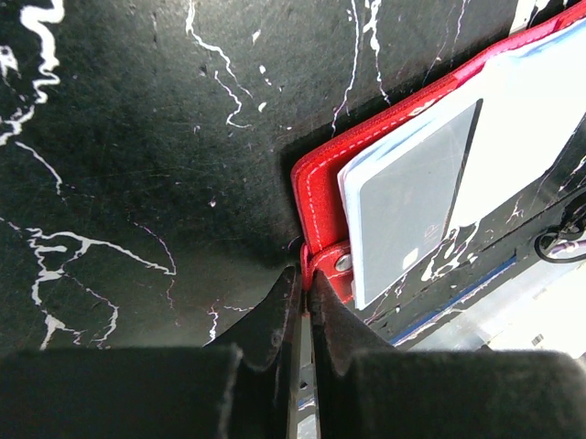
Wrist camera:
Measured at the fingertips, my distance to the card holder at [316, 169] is 5 centimetres.
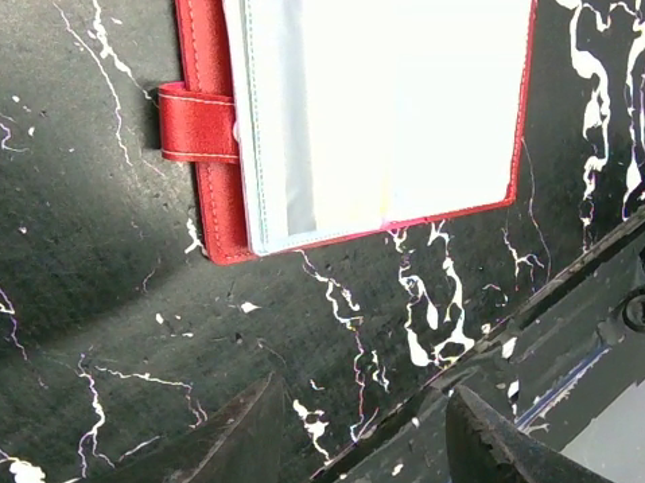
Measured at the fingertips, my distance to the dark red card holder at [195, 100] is 10 centimetres.
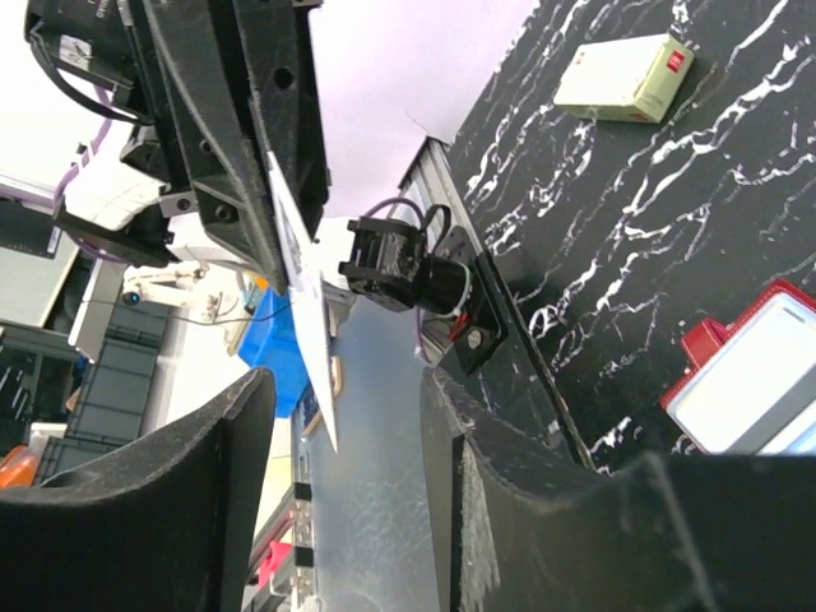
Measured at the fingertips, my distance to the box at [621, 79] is 41 centimetres.
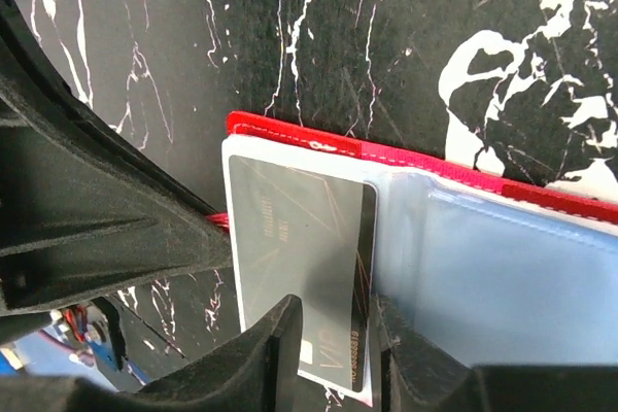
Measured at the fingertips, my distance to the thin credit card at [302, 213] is 3 centimetres.
